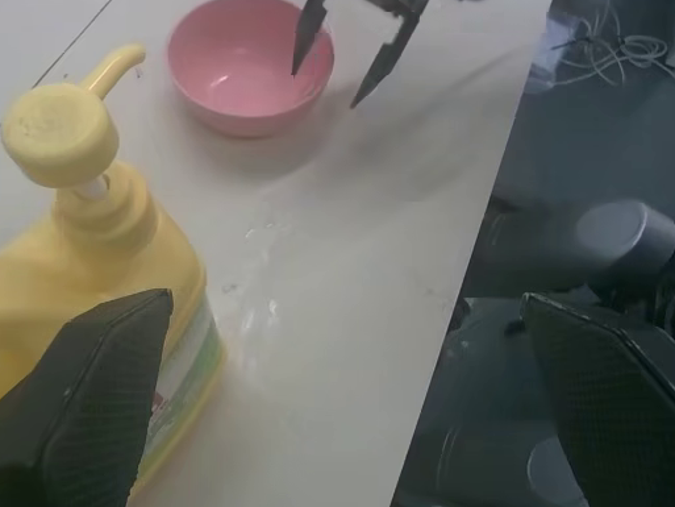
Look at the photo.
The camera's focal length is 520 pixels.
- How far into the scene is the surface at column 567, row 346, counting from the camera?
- The depth is 9 centimetres.
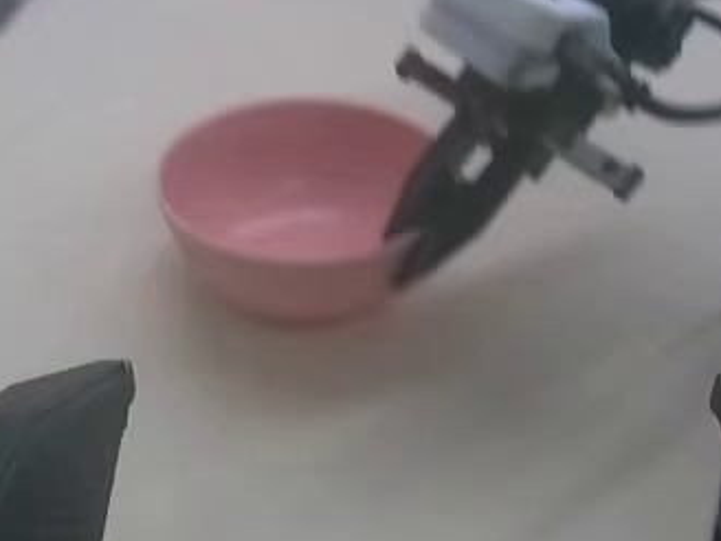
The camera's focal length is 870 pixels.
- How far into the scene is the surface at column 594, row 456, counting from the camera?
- The depth is 34 centimetres.
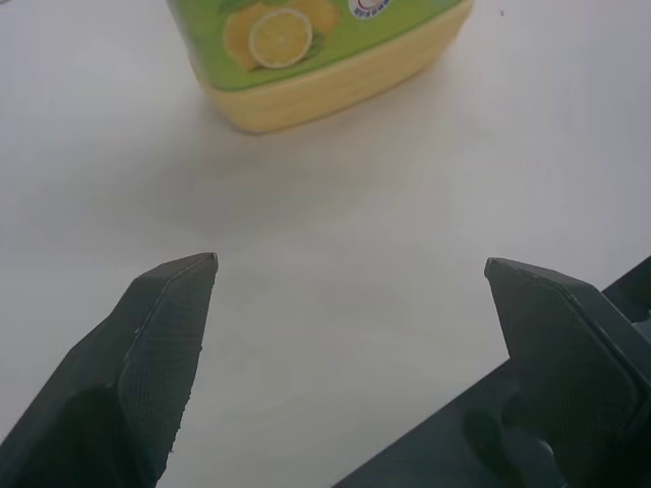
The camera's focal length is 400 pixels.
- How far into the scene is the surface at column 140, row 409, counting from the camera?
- The depth is 6 centimetres.
